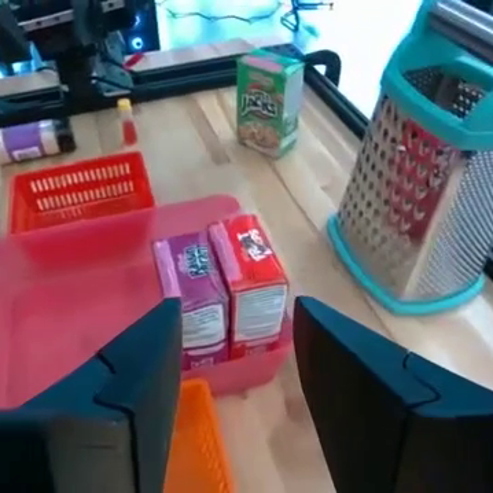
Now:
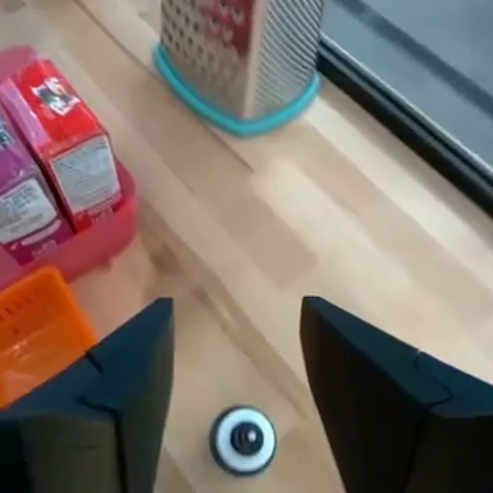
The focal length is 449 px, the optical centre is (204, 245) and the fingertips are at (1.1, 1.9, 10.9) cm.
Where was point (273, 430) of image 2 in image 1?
out of view
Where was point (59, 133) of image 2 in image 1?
[250, 274]
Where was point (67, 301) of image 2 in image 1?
[208, 414]
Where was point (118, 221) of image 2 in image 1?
[266, 360]
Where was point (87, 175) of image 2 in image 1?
[260, 313]
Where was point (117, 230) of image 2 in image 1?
[262, 366]
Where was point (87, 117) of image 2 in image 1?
[275, 267]
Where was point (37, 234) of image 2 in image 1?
[203, 349]
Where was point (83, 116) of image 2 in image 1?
[272, 265]
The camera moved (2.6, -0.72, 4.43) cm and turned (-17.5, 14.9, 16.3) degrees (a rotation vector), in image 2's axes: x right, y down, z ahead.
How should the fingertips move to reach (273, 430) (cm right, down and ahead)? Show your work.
In image 1: out of view, so can't triangulate
Depth by eye ≈ 21.1 cm
Right of the camera = (x - centre x) · depth / focal length = (273 - 204) · 21.1 / 449 = 3.2 cm
Down from the camera = (y - centre y) · depth / focal length = (430 - 245) · 21.1 / 449 = 8.7 cm
From the fingertips = (right, down, depth) - fingertips = (3.2, 8.7, 21.1) - (1.1, 1.9, 10.9) = (2.1, 6.8, 10.2) cm
If I closed now, would that point be between the fingertips? no
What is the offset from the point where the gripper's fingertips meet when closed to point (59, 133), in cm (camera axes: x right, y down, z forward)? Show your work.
In image 1: (250, 274)
Lens distortion: small
Corrected for the turn = (250, 274) rotated by (17.5, -14.9, -16.3) degrees = (119, 138)
Shift in x = 119 - 59 = 60 px
Pixels from centre = 119 - 204 = -85 px
Depth = (focal length · move right - pixels from centre · move ahead) / shift = (449 · 2.6 - (-85) · 4.43) / 60 = (1167.4 - (-376.55)) / 60 = 1543.95 / 60 = 25.7 cm
Right of the camera = (x - centre x) · depth / focal length = (59 - 204) · 25.7 / 449 = -8.3 cm
Down from the camera = (y - centre y) · depth / focal length = (133 - 245) · 25.7 / 449 = -6.4 cm
From the fingertips = (right, down, depth) - fingertips = (-8.3, -6.4, 25.7) - (1.1, 1.9, 10.9) = (-9.4, -8.3, 14.8) cm
If I closed now, would that point be between the fingertips? no
